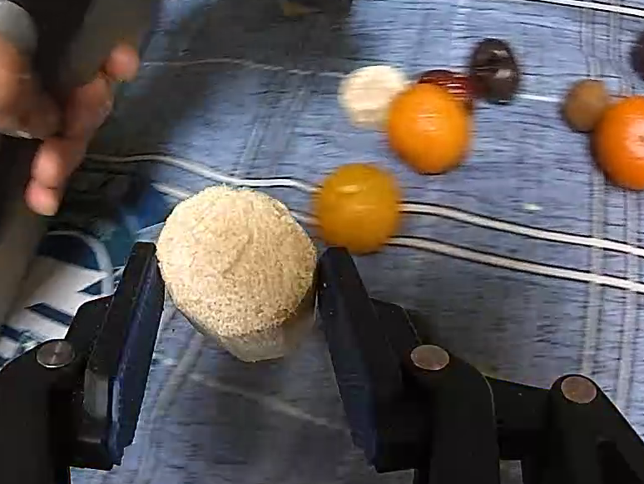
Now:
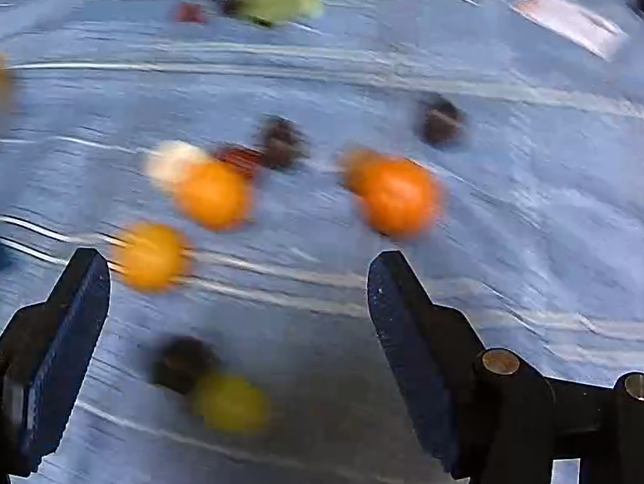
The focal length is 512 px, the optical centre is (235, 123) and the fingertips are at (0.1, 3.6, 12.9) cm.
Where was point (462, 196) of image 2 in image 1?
out of view
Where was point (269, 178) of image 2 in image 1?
[486, 112]
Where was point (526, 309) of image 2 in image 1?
out of view
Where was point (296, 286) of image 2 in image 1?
[530, 247]
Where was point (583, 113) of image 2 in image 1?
out of view
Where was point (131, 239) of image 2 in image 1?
[326, 182]
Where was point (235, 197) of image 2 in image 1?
[453, 134]
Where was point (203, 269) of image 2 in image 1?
[419, 222]
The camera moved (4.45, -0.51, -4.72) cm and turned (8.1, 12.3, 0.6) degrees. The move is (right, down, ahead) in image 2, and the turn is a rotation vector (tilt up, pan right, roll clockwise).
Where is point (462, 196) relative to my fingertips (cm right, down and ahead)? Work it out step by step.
Match in image 1: out of view, so can't triangulate
Estimated depth: about 23.6 cm
Right of the camera: about 11.3 cm
Down from the camera: about 3.6 cm
Offset = (right, down, depth) - fingertips = (11.3, 3.6, 23.6) - (0.1, 3.6, 12.9) = (11.2, 0.0, 10.7) cm
Would closing now pinch that exact spot? no
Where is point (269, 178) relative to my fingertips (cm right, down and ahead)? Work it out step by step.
Match in image 1: (486, 112)
Lens distortion: too large to triangulate
Estimated depth: about 26.7 cm
Right of the camera = (x - centre x) * depth / focal length = (269 - 235) * 26.7 / 512 = 1.8 cm
Down from the camera = (y - centre y) * depth / focal length = (178 - 123) * 26.7 / 512 = 2.9 cm
Offset = (right, down, depth) - fingertips = (1.8, 2.9, 26.7) - (0.1, 3.6, 12.9) = (1.7, -0.7, 13.8) cm
Would closing now pinch that exact spot? no
